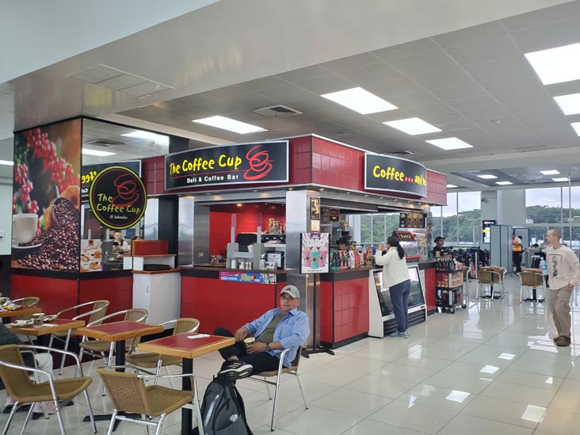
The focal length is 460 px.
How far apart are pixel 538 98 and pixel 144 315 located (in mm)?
6213

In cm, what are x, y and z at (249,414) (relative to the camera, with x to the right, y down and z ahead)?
(-35, 168, 396)

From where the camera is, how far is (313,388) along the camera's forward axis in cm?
464

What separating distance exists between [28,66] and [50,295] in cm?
350

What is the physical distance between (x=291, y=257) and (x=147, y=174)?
3107 millimetres

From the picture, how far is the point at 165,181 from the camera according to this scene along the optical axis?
24.4 feet

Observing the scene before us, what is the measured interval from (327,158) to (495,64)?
2.35m

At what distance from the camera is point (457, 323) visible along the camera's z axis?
802cm

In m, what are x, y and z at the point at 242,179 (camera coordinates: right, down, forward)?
(-0.66, -0.53, 6.43)

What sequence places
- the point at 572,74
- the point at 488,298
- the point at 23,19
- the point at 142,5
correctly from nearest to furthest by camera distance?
1. the point at 142,5
2. the point at 23,19
3. the point at 572,74
4. the point at 488,298

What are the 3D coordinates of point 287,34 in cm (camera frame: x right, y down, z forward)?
(-2, -147, 374)

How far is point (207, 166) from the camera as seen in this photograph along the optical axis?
6.75 m

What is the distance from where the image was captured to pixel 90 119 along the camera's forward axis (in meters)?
6.67

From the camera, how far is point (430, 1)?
3158 mm

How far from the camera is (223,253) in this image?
10.5 m

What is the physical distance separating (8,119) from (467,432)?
6.82 metres

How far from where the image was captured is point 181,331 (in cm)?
429

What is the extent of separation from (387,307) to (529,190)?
1479 centimetres

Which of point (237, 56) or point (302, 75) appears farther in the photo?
point (302, 75)

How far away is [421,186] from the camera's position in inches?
328

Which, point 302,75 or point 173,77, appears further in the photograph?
point 302,75

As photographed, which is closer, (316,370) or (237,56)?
(237,56)

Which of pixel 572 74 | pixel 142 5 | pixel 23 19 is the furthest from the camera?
pixel 572 74
